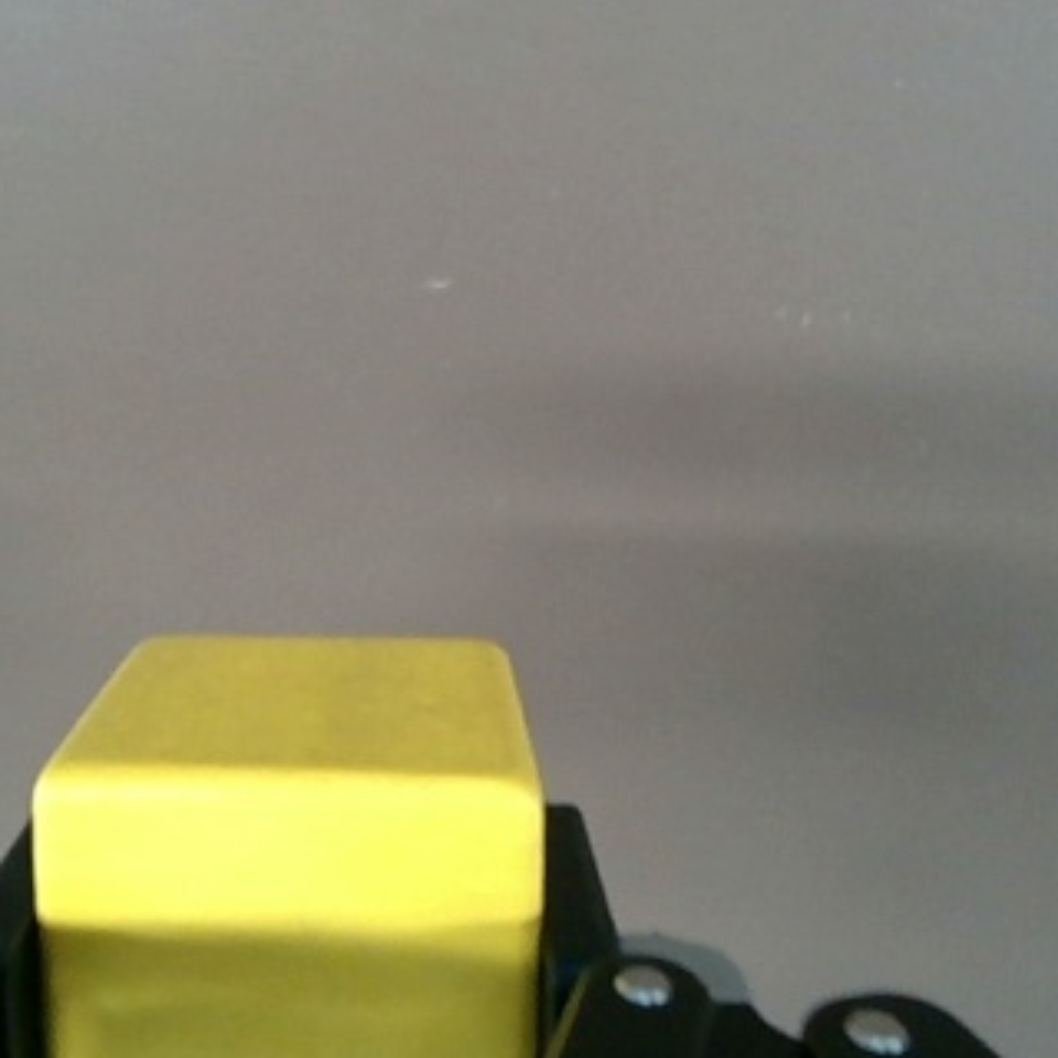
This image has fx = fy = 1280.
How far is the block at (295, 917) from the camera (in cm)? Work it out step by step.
Actual size: about 4.9 cm
Endpoints: (41, 917), (537, 917)
Apparent size = 537 - 41 = 496 px
Depth = focal length * actual size / apparent size = 1280 * 4.9 / 496 = 12.6 cm
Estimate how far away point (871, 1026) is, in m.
0.107
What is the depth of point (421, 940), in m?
0.126
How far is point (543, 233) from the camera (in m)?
0.370
